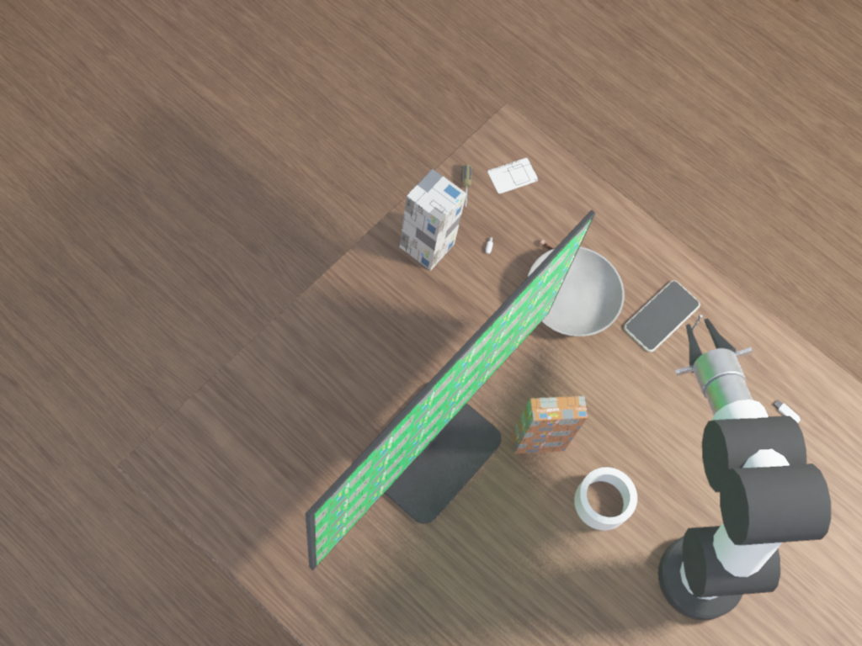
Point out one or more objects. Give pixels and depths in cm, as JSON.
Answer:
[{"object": "box", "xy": [549, 424], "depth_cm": 181.3}]

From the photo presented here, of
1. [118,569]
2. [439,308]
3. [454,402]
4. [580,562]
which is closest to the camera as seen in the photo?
[454,402]

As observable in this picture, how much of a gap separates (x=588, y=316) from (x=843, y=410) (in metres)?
0.497

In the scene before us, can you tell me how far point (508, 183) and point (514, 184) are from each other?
13 mm

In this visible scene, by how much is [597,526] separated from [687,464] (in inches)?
8.26

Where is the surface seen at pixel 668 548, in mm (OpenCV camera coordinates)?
(404, 383, 1897)

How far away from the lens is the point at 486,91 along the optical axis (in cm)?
319.2

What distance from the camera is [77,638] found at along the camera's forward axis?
8.275ft

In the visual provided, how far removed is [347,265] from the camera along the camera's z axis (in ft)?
6.816

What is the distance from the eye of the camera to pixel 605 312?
206.9cm

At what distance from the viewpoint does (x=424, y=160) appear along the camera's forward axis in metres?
3.086

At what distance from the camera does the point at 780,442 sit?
1.618m

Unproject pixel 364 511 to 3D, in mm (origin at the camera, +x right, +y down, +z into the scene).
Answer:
(-106, 298, 1762)

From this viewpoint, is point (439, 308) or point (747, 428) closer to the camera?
point (747, 428)

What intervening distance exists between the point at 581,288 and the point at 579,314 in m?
0.052

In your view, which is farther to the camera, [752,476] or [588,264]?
[588,264]

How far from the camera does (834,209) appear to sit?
123.60 inches

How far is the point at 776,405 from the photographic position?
203.6cm
